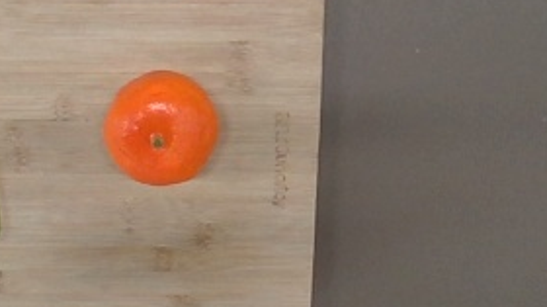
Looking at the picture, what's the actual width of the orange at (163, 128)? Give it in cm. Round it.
~7 cm
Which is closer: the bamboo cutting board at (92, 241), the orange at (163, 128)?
the orange
